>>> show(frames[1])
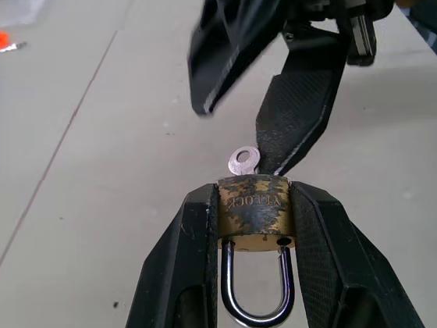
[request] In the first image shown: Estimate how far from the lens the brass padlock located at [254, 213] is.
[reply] Roughly 0.089 m
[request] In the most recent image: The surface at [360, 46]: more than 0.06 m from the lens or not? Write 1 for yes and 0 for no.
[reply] 1
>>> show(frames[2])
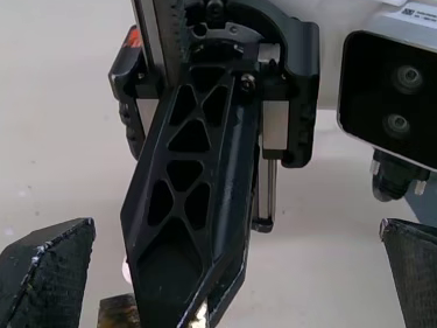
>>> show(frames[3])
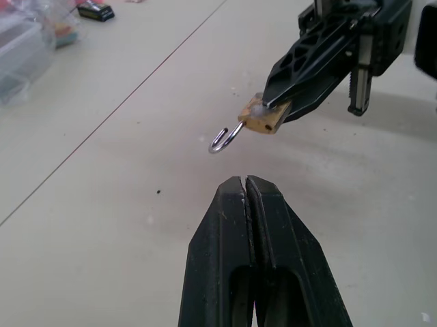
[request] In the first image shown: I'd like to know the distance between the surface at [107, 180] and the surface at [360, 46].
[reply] Roughly 0.200 m
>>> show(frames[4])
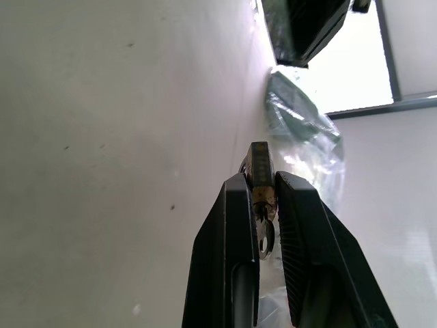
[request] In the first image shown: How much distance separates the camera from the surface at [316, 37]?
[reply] Roughly 0.133 m
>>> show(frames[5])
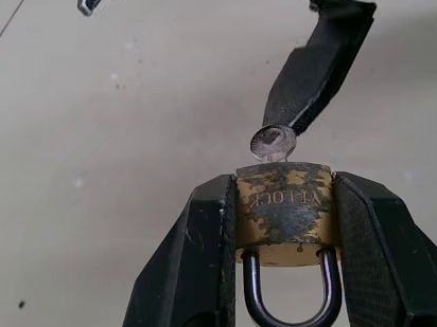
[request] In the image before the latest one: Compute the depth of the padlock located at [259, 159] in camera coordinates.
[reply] Roughly 0.100 m
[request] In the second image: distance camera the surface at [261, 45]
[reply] Roughly 0.136 m
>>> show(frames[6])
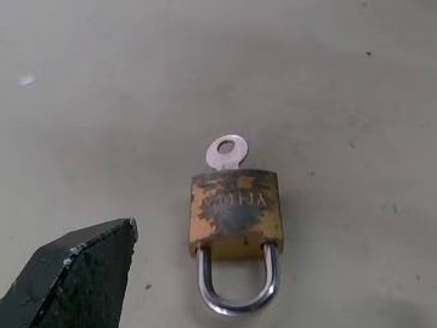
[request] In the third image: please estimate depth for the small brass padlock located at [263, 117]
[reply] Roughly 0.139 m
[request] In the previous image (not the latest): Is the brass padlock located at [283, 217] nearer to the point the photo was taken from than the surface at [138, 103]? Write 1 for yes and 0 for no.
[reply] 1
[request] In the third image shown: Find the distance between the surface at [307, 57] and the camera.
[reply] Roughly 0.139 m
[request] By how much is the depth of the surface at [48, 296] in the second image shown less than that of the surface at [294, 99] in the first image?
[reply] 0.054 m
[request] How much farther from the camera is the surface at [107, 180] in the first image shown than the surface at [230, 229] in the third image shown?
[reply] 0.180 m
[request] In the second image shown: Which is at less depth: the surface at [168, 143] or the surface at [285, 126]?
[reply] The surface at [168, 143]
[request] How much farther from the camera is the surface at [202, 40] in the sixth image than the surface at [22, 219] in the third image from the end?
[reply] 0.085 m
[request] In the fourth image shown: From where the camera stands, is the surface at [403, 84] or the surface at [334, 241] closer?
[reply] The surface at [334, 241]
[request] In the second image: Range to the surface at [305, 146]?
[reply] Roughly 0.145 m
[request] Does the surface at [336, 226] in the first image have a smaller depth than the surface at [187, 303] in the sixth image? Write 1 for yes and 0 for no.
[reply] 1
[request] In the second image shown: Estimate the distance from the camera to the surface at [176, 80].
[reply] Roughly 0.129 m
